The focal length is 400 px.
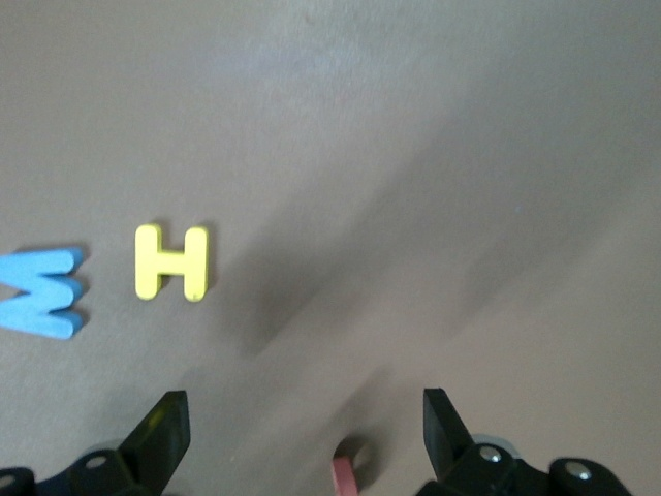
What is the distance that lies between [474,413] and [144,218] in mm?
191

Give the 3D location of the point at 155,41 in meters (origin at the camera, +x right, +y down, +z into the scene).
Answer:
(-0.073, -0.086, 0.164)

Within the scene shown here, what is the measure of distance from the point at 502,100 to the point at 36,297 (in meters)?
0.224

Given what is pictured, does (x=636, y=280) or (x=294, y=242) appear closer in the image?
(x=294, y=242)

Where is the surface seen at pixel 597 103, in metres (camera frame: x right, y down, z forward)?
(0.129, -0.071, 0.192)

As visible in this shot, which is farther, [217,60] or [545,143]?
[545,143]

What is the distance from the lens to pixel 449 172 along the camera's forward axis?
7.42 inches

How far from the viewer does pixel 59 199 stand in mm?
169

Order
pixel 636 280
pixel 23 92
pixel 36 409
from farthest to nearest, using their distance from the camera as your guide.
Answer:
pixel 636 280, pixel 36 409, pixel 23 92

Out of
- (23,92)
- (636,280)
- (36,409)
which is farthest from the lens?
(636,280)

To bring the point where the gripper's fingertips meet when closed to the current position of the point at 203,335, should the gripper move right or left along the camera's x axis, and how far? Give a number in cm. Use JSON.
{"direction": "left", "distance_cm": 4.9}

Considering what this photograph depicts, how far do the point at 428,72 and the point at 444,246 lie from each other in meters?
0.080

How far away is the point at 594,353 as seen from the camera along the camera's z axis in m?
0.214

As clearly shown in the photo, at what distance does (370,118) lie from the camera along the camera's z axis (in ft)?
0.590

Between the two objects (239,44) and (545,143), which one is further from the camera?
(545,143)

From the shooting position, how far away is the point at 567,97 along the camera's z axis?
19.0 cm

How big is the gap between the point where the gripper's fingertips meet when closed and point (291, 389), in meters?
0.035

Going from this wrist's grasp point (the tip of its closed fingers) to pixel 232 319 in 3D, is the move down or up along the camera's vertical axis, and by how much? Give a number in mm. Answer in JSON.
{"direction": "up", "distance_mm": 27}

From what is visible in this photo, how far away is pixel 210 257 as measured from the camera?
0.593ft

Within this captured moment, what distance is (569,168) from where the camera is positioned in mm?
196

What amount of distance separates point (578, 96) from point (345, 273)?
141mm

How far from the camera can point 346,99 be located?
0.582 ft

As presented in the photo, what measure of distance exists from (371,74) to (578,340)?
0.570 feet

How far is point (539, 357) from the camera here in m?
0.210

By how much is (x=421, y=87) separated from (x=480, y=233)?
0.244ft

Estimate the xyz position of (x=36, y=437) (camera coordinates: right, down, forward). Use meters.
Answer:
(-0.138, 0.087, 0.184)

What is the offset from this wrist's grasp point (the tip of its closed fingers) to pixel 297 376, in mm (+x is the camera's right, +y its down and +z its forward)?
(-6, 2, 32)
